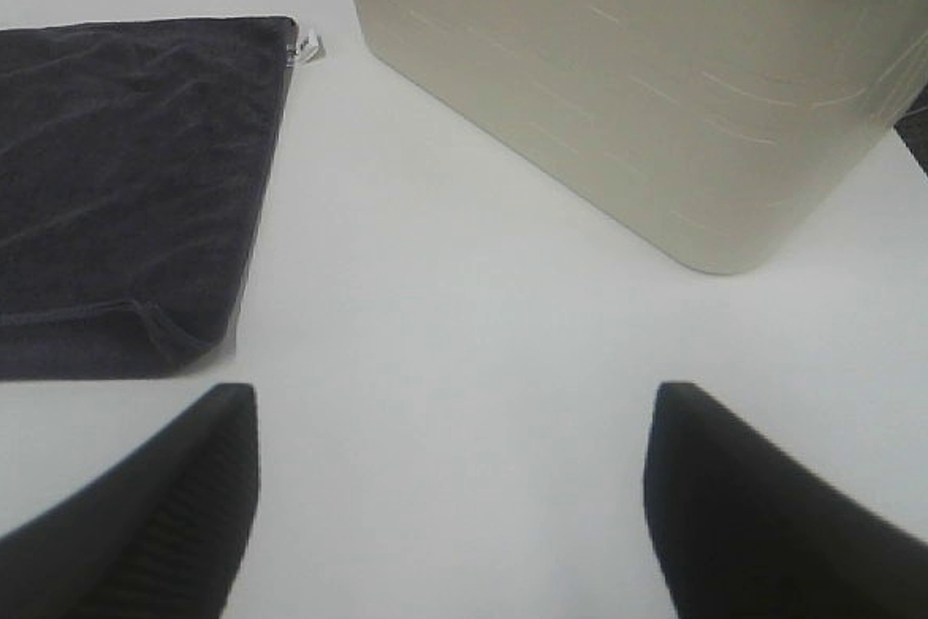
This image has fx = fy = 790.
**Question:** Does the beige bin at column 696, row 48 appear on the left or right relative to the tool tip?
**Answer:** The answer is right.

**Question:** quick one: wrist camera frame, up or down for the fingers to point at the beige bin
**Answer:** Looks like up.

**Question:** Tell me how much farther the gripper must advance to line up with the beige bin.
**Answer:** It's 22.8 centimeters.

